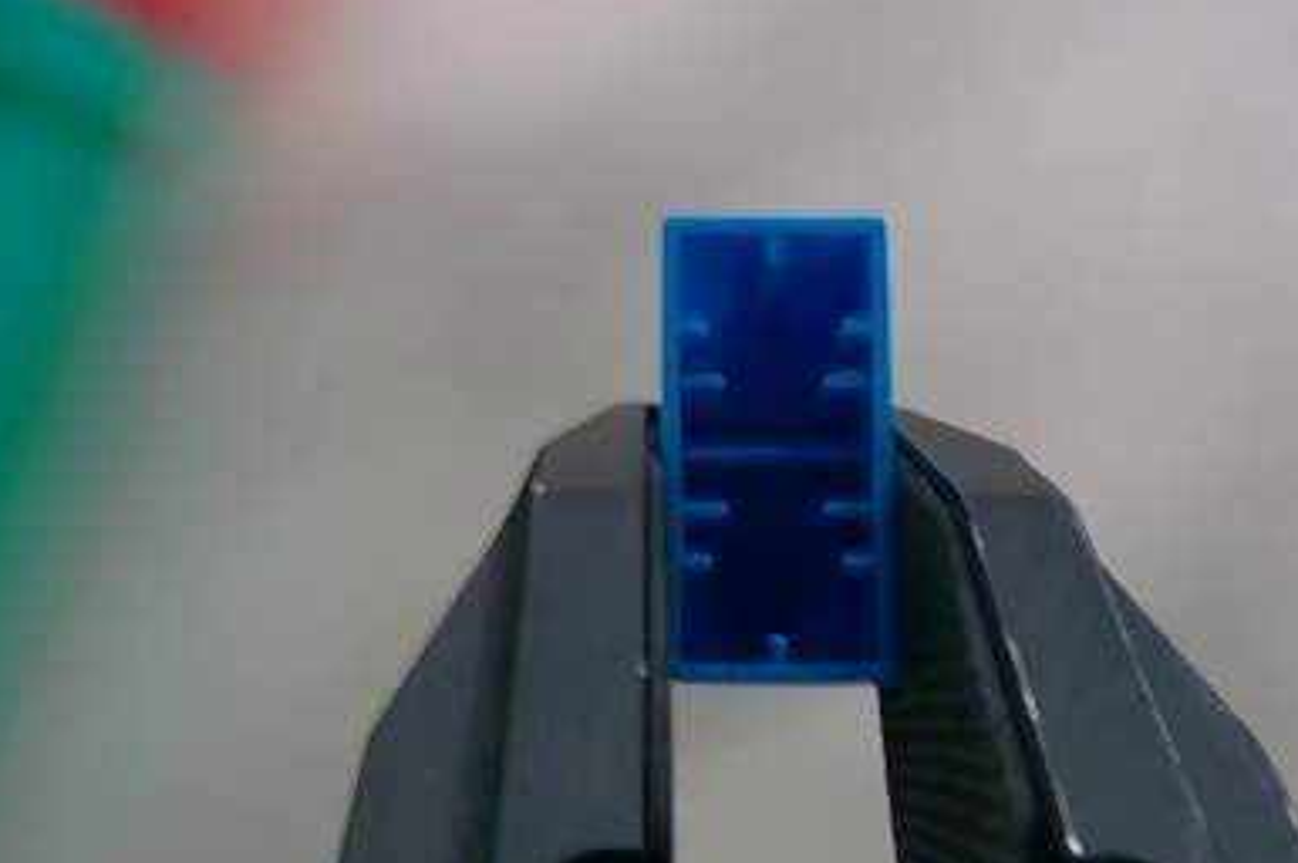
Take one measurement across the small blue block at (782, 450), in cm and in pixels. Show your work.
True span ≈ 1.5 cm
Opposite edges: (662, 450), (891, 450)
Span in pixels = 891 − 662 = 229 px
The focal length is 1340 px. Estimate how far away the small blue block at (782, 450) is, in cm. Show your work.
Depth = focal length × true span ÷ span in pixels = 1340 × 1.5 ÷ 229 = 8.8 cm
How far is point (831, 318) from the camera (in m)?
0.091
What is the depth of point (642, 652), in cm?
6.6
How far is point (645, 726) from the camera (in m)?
0.063
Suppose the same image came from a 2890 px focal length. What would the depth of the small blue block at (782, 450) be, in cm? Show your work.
Depth = focal length × true span ÷ span in pixels = 2890 × 1.5 ÷ 229 = 18.9 cm
